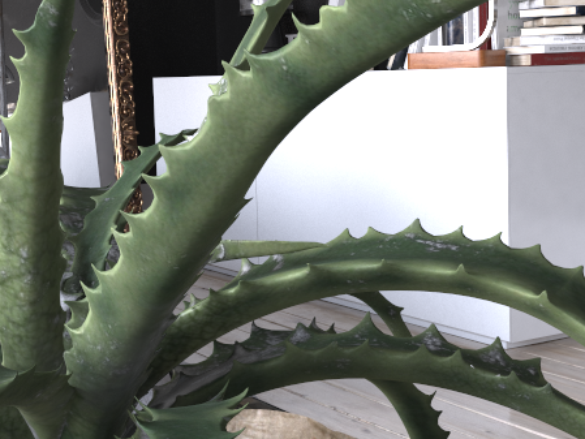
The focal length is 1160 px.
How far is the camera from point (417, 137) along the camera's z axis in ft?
12.7

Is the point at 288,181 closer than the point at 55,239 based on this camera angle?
No

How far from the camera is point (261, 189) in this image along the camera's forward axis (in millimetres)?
4735

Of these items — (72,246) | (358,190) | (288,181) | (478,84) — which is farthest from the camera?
(288,181)

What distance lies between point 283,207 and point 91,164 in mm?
1504

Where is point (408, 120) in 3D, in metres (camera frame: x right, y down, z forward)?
(0.39, -0.33, 3.89)

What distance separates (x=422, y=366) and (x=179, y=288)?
10cm

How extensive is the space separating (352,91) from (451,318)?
899 mm

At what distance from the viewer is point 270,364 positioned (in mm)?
349

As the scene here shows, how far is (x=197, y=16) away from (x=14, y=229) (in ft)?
19.7

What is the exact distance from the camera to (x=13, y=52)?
18.1ft

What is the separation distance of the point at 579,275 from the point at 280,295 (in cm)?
8

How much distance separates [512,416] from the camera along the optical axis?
2998 millimetres

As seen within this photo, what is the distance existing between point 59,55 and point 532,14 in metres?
3.61

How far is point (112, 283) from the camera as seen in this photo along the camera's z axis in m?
0.27

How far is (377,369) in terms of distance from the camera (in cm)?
35

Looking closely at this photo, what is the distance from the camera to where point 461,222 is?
3.72 metres

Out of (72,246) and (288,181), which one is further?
(288,181)

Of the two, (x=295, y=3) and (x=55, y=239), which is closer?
(x=55, y=239)

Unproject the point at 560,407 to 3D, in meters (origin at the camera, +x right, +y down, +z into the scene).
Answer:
(0.08, 0.05, 0.34)

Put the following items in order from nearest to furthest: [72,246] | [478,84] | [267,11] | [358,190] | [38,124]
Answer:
[38,124] → [267,11] → [72,246] → [478,84] → [358,190]

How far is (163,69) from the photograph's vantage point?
20.0 feet

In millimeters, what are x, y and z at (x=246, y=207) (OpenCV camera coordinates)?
(-193, -50, 4848)
